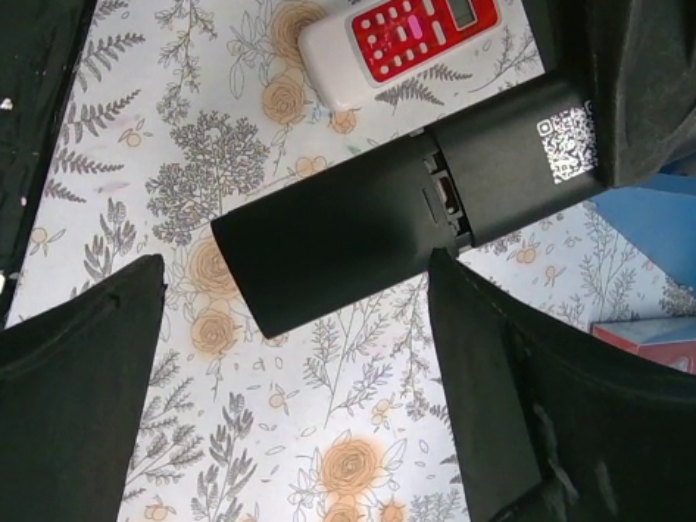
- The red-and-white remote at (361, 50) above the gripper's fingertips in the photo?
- Yes
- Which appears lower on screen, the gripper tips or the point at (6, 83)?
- The gripper tips
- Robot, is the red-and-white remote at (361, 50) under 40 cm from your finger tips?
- Yes
